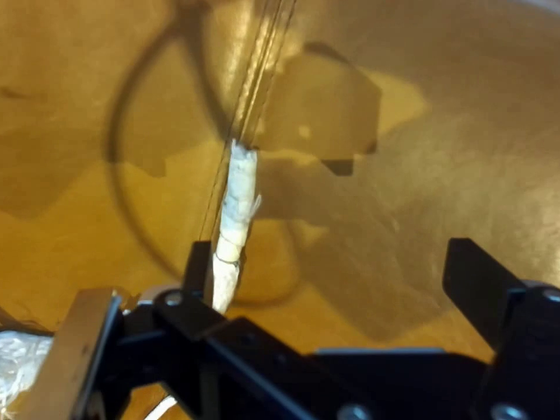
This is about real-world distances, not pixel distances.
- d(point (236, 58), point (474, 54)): 4.5 inches.
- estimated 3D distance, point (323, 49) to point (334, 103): 1.0 inches.
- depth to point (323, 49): 8.0 inches.
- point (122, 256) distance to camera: 9.1 inches.
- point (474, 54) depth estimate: 8.3 inches.
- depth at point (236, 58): 7.9 inches.
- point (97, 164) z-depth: 8.3 inches.
